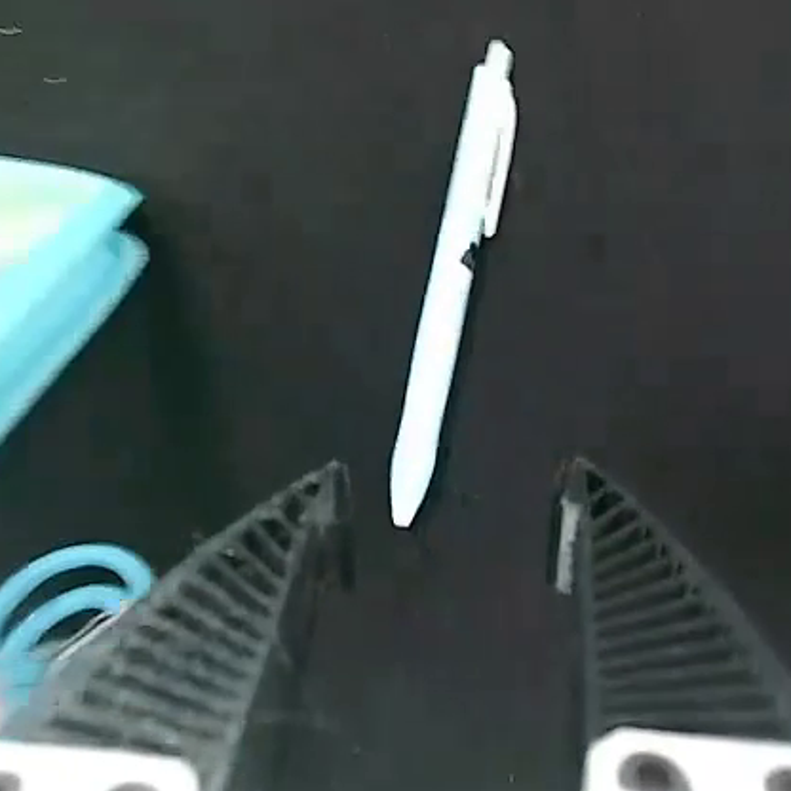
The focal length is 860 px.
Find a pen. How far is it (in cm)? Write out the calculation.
Position in the image: (453, 282)
Opposite edges: (404, 527), (506, 47)
Apparent span = √((506 - 404)² + (527 - 47)²) = 491 px
Real span ≈ 15.0 cm
Distance from the camera = focal length · real span / apparent span = 860 · 15.0 / 491 = 26.3 cm
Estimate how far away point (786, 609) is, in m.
0.229
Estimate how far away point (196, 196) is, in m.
0.259
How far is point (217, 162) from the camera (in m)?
0.261
